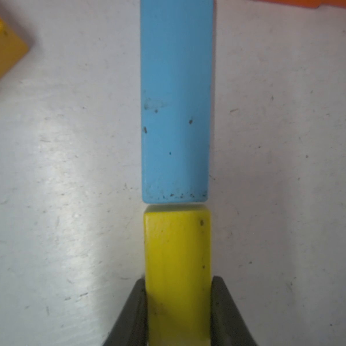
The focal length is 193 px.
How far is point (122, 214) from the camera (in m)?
0.09
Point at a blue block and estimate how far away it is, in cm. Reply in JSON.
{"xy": [175, 101], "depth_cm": 7.9}
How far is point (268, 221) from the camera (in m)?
0.10
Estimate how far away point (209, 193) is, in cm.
9.8
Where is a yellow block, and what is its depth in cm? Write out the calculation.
Pixel: (177, 254)
Endpoints: (145, 275), (211, 274)
Span in the image = √((211 - 145)² + (275 - 274)²) = 66 px
Real span ≈ 2.7 cm
Distance = focal length × real span / span in the image = 193 × 2.7 / 66 = 7.9 cm
